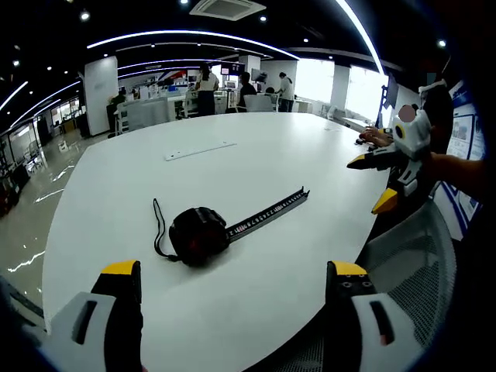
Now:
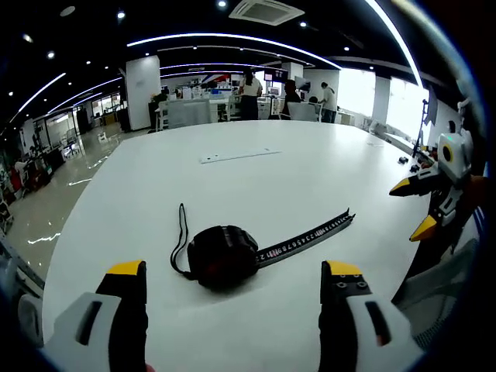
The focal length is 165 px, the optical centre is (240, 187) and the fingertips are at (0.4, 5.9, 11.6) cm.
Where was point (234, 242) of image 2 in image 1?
[207, 219]
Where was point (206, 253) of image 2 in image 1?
[186, 231]
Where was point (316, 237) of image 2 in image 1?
[275, 212]
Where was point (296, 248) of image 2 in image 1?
[259, 223]
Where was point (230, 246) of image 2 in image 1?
[204, 222]
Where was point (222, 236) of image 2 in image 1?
[196, 216]
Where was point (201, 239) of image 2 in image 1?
[179, 222]
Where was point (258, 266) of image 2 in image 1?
[229, 240]
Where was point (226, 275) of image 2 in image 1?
[204, 250]
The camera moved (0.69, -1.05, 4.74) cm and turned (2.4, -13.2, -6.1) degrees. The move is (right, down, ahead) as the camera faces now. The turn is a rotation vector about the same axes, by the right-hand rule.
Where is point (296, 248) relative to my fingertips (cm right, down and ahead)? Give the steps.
Same point in image 1: (259, 223)
Lens distortion: too large to triangulate
Depth ≈ 24.3 cm
Right of the camera ≈ 9.1 cm
Down from the camera ≈ 9.8 cm
Offset = (right, down, depth) - fingertips = (9.1, 9.8, 24.3) - (0.4, 5.9, 11.6) = (8.7, 3.9, 12.7) cm
Between the fingers? no
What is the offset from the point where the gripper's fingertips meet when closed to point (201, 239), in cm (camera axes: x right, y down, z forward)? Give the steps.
Same point in image 1: (179, 222)
Lens distortion: too large to triangulate
Depth ≈ 17.6 cm
Right of the camera ≈ -4.4 cm
Down from the camera ≈ 5.9 cm
Offset = (right, down, depth) - fingertips = (-4.4, 5.9, 17.6) - (0.4, 5.9, 11.6) = (-4.8, 0.0, 6.0) cm
Between the fingers? no
